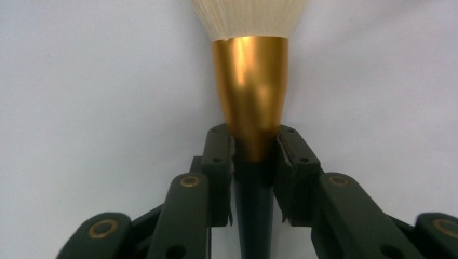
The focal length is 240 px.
1. What's the minimum gripper opening that fits around the gold ferrule at (250, 56)? Tell me briefly.
21 millimeters or so.
2. Guess the length of the gold ferrule at (250, 56). Tell me briefly.
close to 39 millimeters
3. From this vantage point, how far off is the makeup brush at (248, 25)? Tell me briefly.
Roughly 69 millimeters from the viewpoint.
